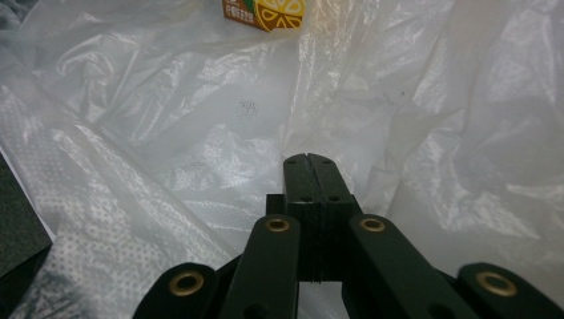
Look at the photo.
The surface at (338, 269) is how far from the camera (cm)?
Depth: 8.0 cm.
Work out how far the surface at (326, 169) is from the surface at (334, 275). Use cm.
approx 3.4 cm
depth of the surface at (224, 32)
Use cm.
19.2 cm, roughly.
